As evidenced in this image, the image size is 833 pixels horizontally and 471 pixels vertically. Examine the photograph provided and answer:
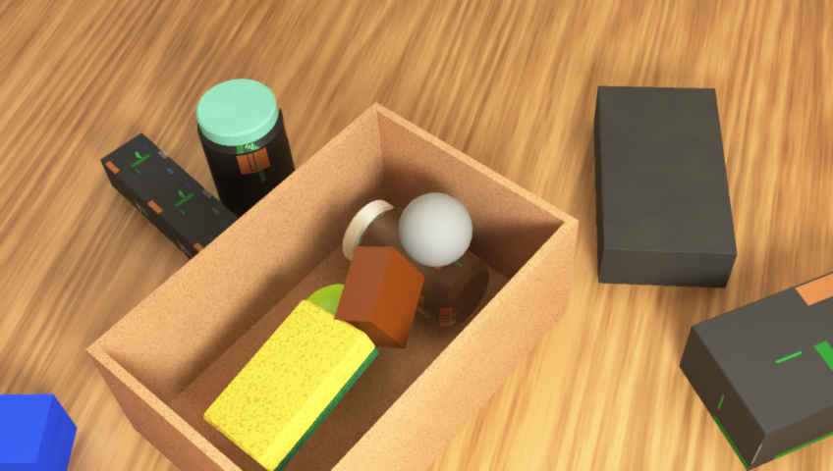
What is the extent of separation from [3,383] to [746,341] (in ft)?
1.918

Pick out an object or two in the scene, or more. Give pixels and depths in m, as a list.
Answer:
- ball [435, 230]: 0.740 m
- sponge [291, 386]: 0.686 m

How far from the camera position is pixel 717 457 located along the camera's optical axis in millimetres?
744

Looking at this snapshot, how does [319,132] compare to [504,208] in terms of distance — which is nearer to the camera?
[504,208]

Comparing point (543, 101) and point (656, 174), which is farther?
point (543, 101)

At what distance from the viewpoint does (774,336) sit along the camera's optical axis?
2.409 ft

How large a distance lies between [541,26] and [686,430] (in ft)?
1.540

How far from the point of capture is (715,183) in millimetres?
840

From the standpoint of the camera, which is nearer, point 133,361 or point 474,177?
point 133,361

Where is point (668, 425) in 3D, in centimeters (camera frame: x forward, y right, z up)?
(76.2, 19.2, -14.5)

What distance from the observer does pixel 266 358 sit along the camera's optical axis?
2.337 feet

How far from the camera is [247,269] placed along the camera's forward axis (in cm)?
78.2

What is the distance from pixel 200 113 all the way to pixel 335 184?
0.427 feet

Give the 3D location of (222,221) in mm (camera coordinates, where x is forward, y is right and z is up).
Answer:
(857, -166, 12)

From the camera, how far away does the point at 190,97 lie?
1006mm

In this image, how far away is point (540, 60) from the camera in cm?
101.2

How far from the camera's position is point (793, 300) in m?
0.752

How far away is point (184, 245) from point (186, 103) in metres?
0.197
